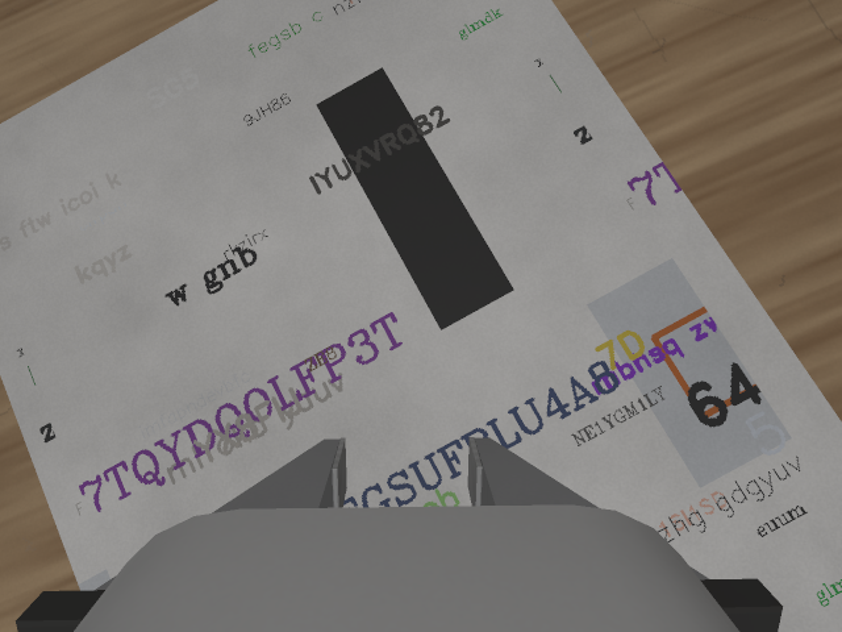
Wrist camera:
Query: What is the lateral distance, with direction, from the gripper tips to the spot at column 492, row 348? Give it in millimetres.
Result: Probably 25 mm to the right.
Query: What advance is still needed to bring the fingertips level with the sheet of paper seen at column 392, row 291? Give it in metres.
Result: Around 0.033 m to go.
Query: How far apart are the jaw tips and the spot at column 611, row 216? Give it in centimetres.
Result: It's 9.1 cm.
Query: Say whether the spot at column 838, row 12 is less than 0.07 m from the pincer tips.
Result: No
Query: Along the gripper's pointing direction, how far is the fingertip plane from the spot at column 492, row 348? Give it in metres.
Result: Close to 0.023 m.
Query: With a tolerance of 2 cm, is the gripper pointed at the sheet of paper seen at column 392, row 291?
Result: No
